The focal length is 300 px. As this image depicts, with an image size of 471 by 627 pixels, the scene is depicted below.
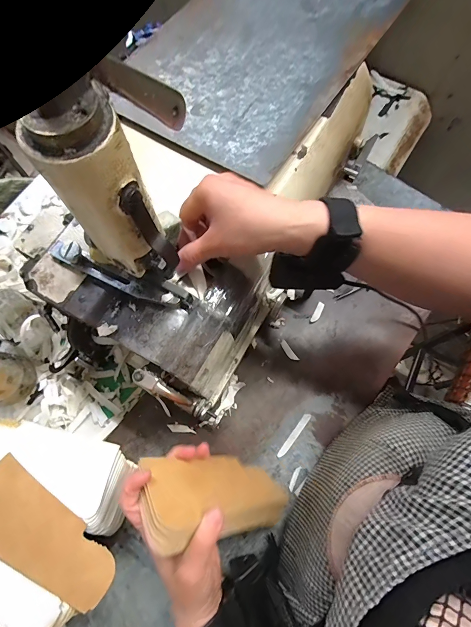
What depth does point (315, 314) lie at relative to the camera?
44.8 centimetres

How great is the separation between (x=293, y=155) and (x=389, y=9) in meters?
0.26

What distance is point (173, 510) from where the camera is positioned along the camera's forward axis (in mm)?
241

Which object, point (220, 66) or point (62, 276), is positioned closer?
point (62, 276)

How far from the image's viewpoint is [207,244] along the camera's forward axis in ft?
0.89

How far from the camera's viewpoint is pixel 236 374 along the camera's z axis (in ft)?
1.37

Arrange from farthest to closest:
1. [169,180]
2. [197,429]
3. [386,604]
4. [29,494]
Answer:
[169,180] > [197,429] > [29,494] > [386,604]

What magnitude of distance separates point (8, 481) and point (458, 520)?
15.70 inches

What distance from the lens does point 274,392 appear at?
16.15 inches

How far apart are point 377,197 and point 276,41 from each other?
0.818ft

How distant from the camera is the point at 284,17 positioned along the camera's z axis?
1.487 feet

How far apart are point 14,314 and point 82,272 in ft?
0.67

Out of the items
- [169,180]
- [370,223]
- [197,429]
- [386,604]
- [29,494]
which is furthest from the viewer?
[169,180]

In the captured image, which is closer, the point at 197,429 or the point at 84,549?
the point at 84,549

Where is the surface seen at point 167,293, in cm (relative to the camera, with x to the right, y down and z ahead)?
(-6.4, -1.5, 29.0)

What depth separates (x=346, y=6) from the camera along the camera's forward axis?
1.513 ft

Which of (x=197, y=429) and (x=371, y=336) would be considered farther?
(x=371, y=336)

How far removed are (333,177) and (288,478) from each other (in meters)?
0.41

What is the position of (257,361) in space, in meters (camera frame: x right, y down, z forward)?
(0.031, 0.073, 0.426)

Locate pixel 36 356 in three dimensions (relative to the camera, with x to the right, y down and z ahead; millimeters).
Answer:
(-278, 65, 417)

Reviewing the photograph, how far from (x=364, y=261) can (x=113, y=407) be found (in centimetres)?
34.6

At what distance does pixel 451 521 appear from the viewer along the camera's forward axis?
0.15m

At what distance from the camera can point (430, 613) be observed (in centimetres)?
13.2
